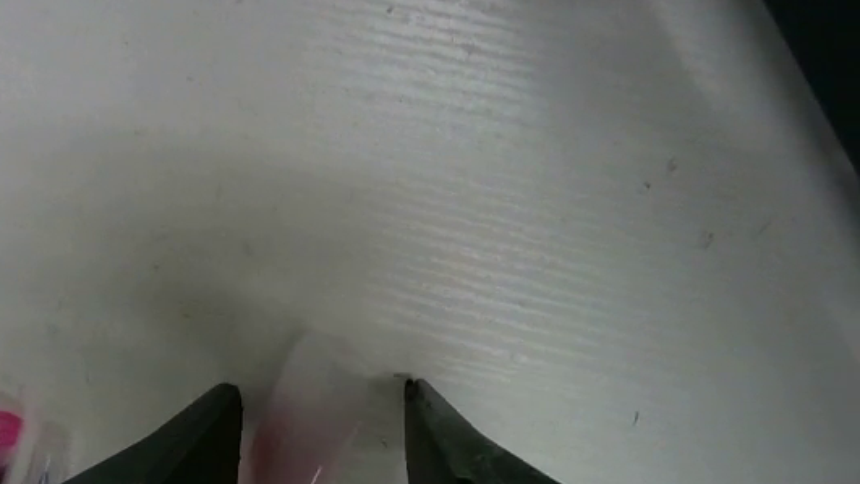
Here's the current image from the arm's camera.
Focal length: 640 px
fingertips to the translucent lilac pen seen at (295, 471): 22 mm
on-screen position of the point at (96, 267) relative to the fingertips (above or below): above
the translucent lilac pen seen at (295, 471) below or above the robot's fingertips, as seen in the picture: below
